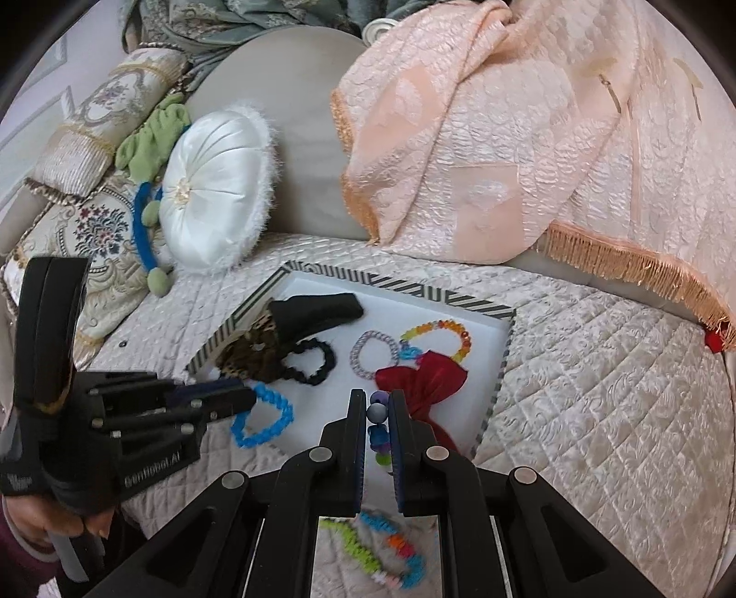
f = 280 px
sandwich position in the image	Not in view
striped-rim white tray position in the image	(499, 373)
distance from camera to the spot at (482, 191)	28.6 cm
